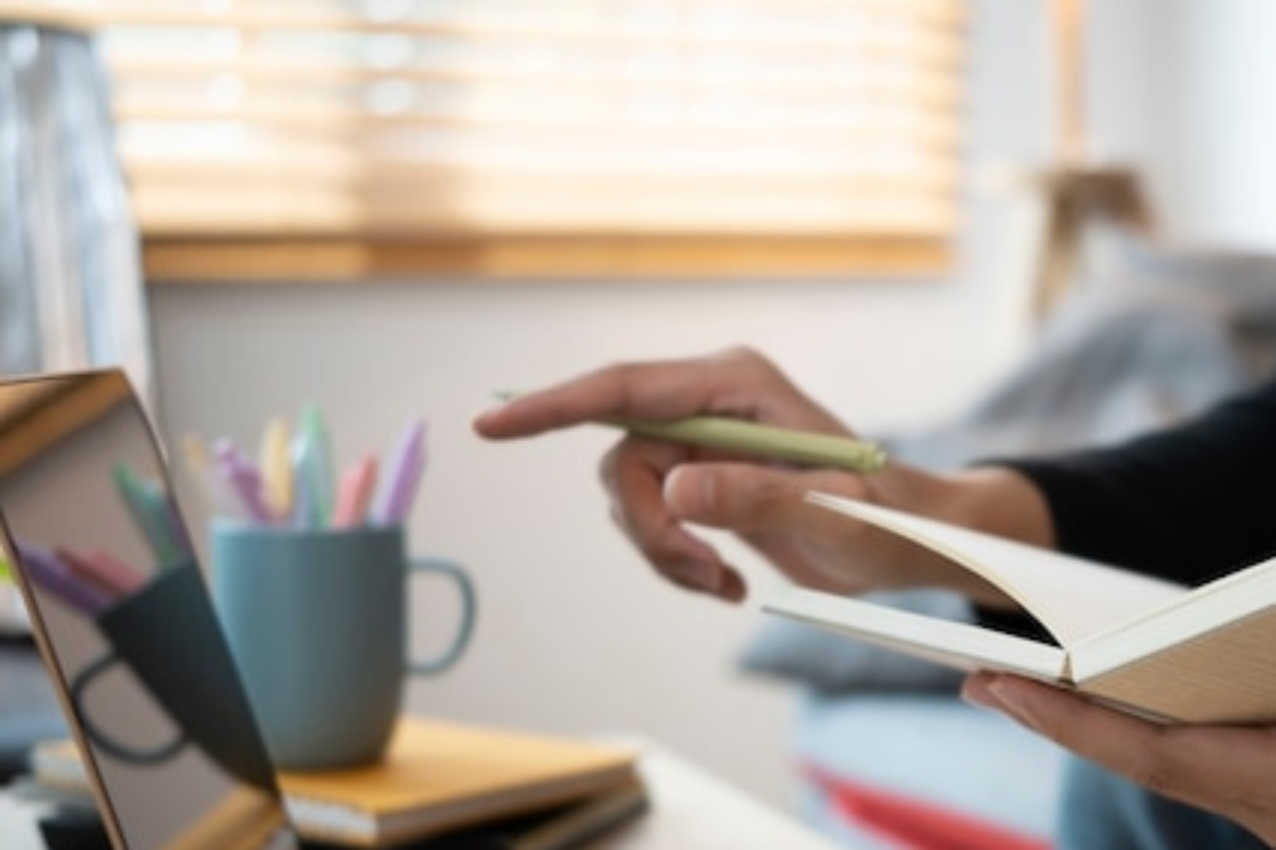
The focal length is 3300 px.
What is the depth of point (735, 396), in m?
1.07
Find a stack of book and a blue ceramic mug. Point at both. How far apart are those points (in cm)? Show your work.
Stack of book: at (411, 800), depth ≈ 112.5 cm
Blue ceramic mug: at (327, 633), depth ≈ 119.9 cm
Offset in the image plane ≈ 7.1 cm
Depth offset = 119.9 - 112.5 = 7.4 cm
Distance = √(offset in the image plane² + depth offset²) = √(7.1² + 7.4²) = 10.3 cm
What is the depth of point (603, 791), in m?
1.23
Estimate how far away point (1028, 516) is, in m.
1.12
